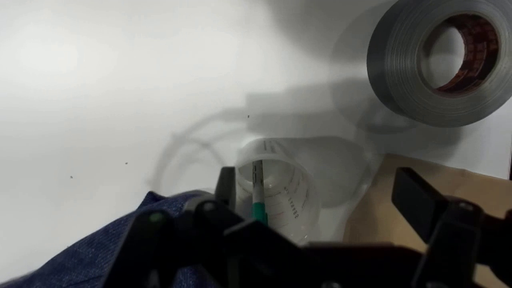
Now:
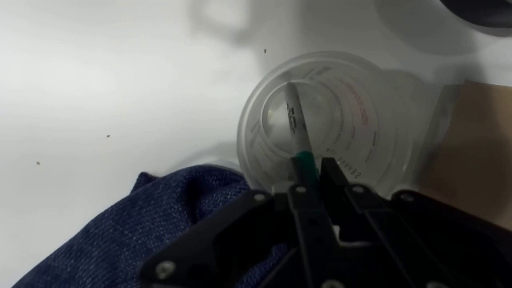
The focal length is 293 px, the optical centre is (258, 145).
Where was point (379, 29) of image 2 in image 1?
[331, 110]
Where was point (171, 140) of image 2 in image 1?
[173, 170]
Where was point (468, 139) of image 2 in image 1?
[384, 191]
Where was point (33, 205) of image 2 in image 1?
[66, 205]
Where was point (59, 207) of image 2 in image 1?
[86, 208]
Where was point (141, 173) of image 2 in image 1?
[148, 192]
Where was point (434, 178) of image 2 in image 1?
[359, 215]
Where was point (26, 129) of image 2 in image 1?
[66, 151]
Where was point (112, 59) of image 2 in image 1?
[136, 110]
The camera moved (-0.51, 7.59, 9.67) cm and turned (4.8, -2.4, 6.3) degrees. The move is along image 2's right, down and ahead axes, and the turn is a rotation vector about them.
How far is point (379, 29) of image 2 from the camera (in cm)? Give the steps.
Match in image 1: (331, 110)
Lens distortion: small
Without the rotation = (331, 110) rotated by (-4.8, 2.4, -6.3) degrees = (341, 126)
Shift in y = 126 − 29 = 97 px
Pixels from centre = 126 − 145 = -19 px
Depth = (focal length × move down − pixels from centre × move ahead) ÷ shift = (293 × 7.59 − (-19) × 9.67) ÷ 97 = (2223.87 − (-183.73)) ÷ 97 = 2407.6 ÷ 97 = 24.8 cm
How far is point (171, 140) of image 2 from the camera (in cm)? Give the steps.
Match in image 1: (173, 170)
Lens distortion: small
Without the rotation = (173, 170) rotated by (-4.8, 2.4, -6.3) degrees = (190, 203)
Shift in y = 203 − 140 = 63 px
Pixels from centre = 203 − 145 = 58 px
Depth = (focal length × move down − pixels from centre × move ahead) ÷ shift = (293 × 7.59 − 58 × 9.67) ÷ 63 = (2223.87 − 560.86) ÷ 63 = 1663.01 ÷ 63 = 26.4 cm
